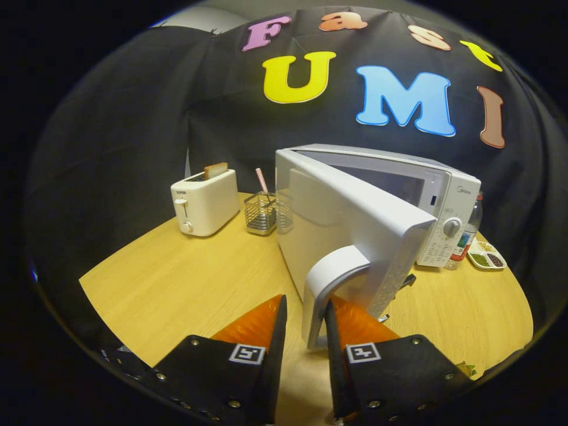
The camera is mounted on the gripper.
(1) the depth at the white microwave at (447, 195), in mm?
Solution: roughly 248 millimeters
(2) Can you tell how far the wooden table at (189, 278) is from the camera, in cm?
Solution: roughly 36.4 centimeters
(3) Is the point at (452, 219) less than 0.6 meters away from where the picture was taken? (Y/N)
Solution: Y
